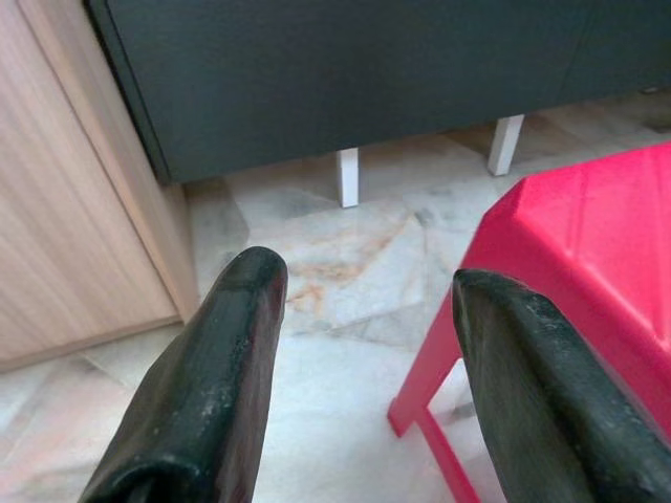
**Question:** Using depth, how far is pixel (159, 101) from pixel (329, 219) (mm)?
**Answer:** 449 millimetres.

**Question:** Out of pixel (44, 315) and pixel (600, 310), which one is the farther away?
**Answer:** Pixel (44, 315).

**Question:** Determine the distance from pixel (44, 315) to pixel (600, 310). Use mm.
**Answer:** 661 millimetres.

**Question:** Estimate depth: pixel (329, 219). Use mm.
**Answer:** 959 millimetres.

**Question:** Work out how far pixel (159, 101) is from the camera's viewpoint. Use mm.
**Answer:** 603 millimetres.

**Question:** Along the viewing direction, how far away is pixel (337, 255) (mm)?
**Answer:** 884 millimetres.

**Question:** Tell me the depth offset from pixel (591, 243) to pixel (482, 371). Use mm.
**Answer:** -180 millimetres.

